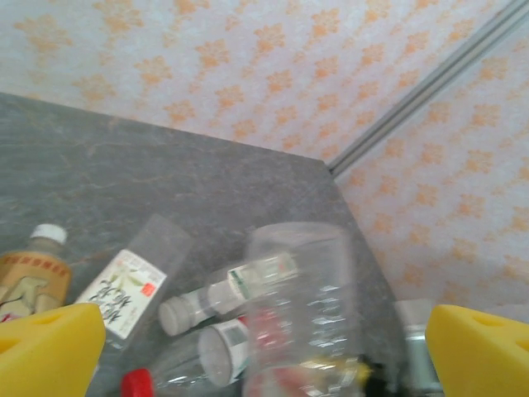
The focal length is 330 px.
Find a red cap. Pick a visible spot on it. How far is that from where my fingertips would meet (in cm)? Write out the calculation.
Where the fingertips would meet: at (264, 319), depth ≈ 9.4 cm
Red cap: at (136, 384), depth ≈ 29.4 cm
Ahead = object depth - fingertip depth = 29.4 - 9.4 = 20.0 cm
Right of the fingertips ≈ -11.4 cm
Down from the fingertips ≈ 13.4 cm
Total distance = √(ahead² + right² + down²) = √(20.0² + (-11.4)² + 13.4²) = 26.6 cm
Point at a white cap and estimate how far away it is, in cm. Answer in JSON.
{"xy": [46, 231], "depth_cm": 32.5}
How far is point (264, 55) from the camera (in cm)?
54.2
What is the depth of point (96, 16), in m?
0.408
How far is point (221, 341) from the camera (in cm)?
35.6
